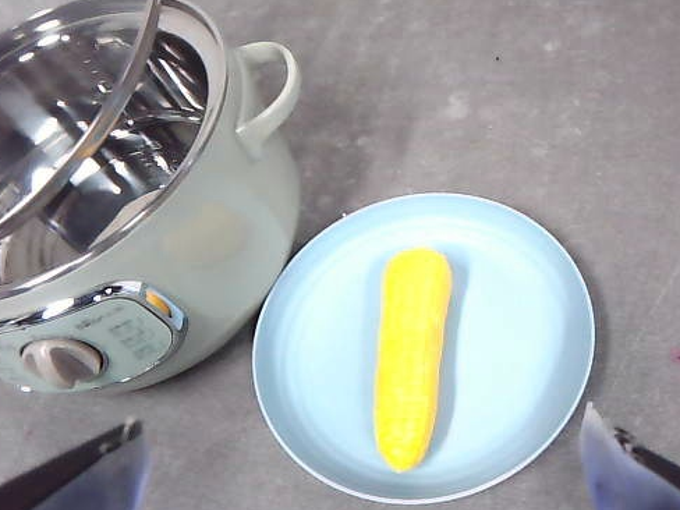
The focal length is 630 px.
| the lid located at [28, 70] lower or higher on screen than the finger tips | higher |
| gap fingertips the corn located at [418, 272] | 241 millimetres |
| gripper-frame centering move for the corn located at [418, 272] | right: 30 millimetres, then down: 37 millimetres |
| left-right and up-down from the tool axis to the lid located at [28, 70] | left: 230 millimetres, then up: 73 millimetres |
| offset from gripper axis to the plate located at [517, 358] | right: 87 millimetres, then down: 83 millimetres |
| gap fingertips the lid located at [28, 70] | 420 millimetres |
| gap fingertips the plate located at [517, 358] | 246 millimetres |
